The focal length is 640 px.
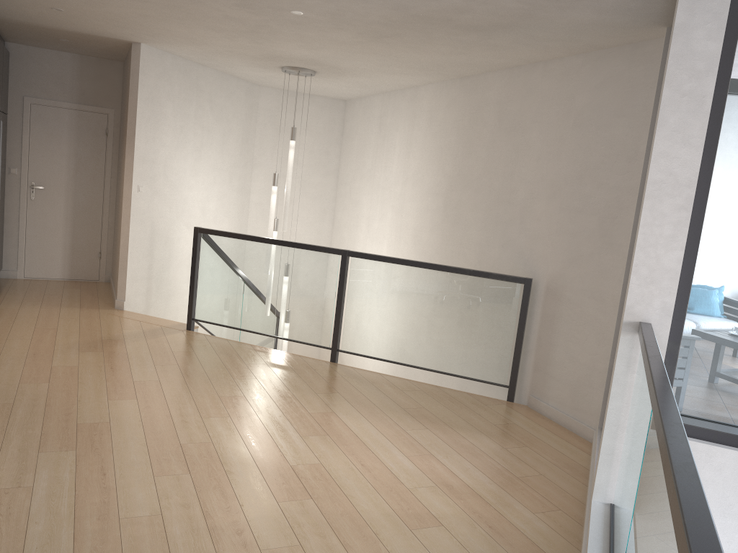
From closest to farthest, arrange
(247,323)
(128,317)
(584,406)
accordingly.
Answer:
(584,406) < (247,323) < (128,317)

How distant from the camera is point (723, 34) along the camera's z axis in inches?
106

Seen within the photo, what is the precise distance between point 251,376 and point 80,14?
10.9 feet

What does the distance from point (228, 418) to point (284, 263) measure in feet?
6.42

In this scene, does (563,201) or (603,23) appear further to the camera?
(563,201)

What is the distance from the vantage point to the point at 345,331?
18.3 ft

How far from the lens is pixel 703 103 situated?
2754mm

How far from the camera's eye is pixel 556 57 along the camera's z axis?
16.0 feet

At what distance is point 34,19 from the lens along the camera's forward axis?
5.72m

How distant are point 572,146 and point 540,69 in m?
0.80

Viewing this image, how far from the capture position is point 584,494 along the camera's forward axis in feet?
11.8

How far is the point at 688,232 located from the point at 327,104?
663cm

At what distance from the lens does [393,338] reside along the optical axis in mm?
5432

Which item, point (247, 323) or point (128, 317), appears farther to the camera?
point (128, 317)

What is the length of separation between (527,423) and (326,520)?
84.4 inches

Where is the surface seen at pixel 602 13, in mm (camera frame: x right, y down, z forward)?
(1344, -1514, 3674)

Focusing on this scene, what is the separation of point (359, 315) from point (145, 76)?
10.9 ft

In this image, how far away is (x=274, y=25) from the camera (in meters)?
4.91

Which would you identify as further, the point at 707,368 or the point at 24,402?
the point at 24,402

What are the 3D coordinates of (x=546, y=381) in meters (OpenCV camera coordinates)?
(1.35, 0.80, 4.87)

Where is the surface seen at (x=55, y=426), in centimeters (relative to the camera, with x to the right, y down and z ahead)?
(-180, 87, 368)

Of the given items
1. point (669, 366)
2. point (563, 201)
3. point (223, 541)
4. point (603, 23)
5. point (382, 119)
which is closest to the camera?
point (223, 541)

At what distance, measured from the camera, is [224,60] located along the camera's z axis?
6.77 meters
